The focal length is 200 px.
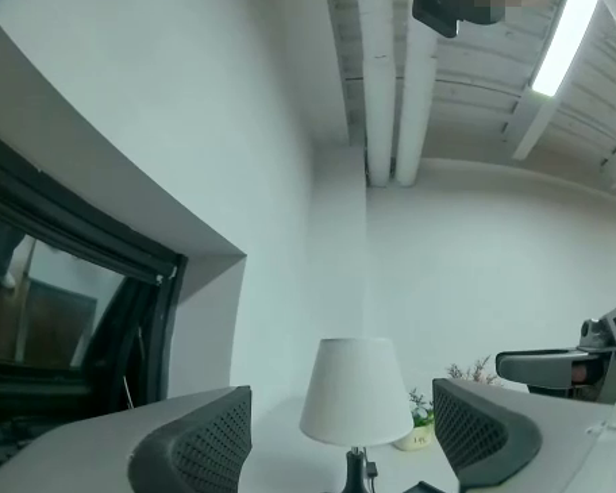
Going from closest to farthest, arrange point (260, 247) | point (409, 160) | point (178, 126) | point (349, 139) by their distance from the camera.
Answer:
point (178, 126)
point (260, 247)
point (409, 160)
point (349, 139)

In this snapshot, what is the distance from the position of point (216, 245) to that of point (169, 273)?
222 mm

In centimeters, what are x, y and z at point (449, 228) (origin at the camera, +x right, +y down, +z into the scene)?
(101.7, -15.7, 128.5)

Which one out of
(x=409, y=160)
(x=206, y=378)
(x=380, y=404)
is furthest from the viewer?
(x=409, y=160)

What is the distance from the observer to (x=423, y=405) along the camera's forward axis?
0.44 m

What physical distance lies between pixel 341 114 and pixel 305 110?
9.72 inches

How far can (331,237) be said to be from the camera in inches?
50.70

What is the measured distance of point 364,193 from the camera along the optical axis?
1.38 meters

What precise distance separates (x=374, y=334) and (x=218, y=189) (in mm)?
1135

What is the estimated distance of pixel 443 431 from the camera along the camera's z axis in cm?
5.4

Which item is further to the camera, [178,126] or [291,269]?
[291,269]

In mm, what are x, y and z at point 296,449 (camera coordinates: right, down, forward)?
(-55, 591, 431)

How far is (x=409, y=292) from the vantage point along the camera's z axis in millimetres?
1191

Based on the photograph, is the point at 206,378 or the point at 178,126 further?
the point at 206,378

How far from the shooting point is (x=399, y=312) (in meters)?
1.16

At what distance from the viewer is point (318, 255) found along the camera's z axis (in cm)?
125.3

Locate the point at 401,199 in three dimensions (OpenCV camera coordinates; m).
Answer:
(0.721, -0.387, 1.491)

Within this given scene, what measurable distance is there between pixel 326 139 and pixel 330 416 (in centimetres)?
172.7

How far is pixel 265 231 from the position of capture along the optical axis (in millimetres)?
803

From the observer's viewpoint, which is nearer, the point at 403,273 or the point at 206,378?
the point at 206,378

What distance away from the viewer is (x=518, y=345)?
0.82m

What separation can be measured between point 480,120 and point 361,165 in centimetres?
119.9

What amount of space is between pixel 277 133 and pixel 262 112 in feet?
0.48
